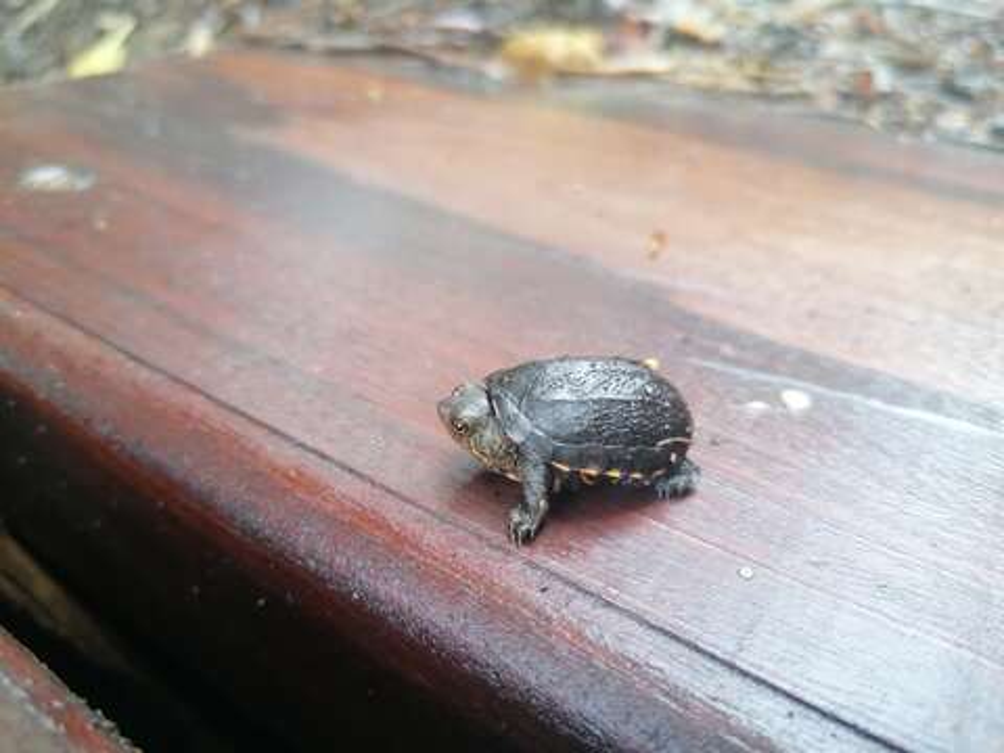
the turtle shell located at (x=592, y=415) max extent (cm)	2.6
